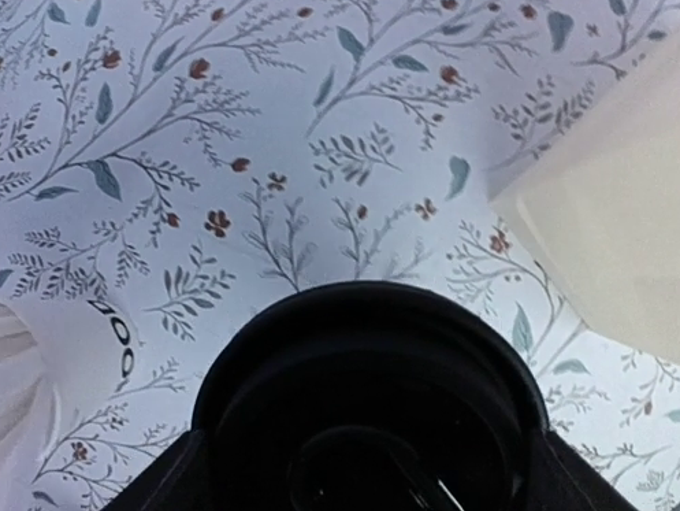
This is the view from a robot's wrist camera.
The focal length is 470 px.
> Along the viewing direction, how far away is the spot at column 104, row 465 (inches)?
11.7 in
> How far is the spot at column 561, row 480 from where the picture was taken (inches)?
2.9 in
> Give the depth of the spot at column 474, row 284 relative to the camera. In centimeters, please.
27.5 cm
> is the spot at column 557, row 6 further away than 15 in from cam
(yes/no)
no
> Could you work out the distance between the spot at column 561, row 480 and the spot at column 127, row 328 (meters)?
0.281 m
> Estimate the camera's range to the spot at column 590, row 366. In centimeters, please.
27.0 cm
